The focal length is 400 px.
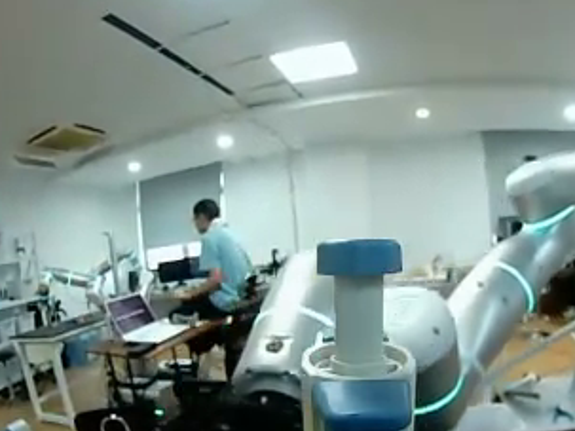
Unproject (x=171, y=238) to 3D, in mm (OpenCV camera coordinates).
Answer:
(-1842, 303, 6243)

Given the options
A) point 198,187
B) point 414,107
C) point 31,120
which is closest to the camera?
point 31,120

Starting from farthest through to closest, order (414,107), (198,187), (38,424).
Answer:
(198,187), (414,107), (38,424)

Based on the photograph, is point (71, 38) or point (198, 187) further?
point (198, 187)

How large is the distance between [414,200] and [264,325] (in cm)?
509.9

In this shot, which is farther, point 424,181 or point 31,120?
point 424,181

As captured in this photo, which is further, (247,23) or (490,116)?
(490,116)

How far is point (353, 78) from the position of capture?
3.589 metres

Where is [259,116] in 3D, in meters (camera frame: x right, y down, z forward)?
(-0.317, -1.042, 4.157)

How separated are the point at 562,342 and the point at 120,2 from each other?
453.1 centimetres

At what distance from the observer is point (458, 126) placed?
481.8 centimetres

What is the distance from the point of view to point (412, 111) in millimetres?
4279

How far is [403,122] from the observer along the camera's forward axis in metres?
4.736

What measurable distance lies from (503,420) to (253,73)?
310.4 cm

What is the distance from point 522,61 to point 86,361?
5810mm

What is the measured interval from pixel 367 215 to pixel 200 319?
335.8cm

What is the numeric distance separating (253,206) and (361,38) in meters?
3.391

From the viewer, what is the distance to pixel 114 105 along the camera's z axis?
11.153 ft

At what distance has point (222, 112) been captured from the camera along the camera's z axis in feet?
13.649

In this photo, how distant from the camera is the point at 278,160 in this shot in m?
5.746

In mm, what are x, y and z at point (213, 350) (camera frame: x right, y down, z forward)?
(-538, 917, 2682)

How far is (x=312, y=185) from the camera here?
5565 mm

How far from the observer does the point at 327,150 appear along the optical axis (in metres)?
5.539
